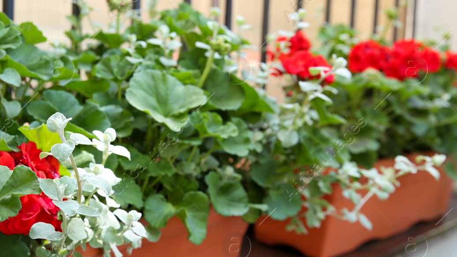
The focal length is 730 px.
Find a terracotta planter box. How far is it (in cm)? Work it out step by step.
Pixel: (377, 211)
Endpoints: (256, 239), (451, 190)
Apparent span = sqrt((451 - 256)^2 + (239 - 190)^2) = 201 px
Actual span: about 34.3 cm
Depth = focal length * actual span / apparent span = 730 * 34.3 / 201 = 124.6 cm
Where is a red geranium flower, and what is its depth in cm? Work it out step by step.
Pixel: (31, 200)
Endpoints: (25, 143), (29, 231)
Apparent span = sqrt((29 - 25)^2 + (231 - 143)^2) = 88 px
Actual span: about 7.1 cm
Depth = focal length * actual span / apparent span = 730 * 7.1 / 88 = 58.9 cm
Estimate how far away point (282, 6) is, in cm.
150.4
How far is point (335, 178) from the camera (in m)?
0.998
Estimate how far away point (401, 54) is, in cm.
122.4
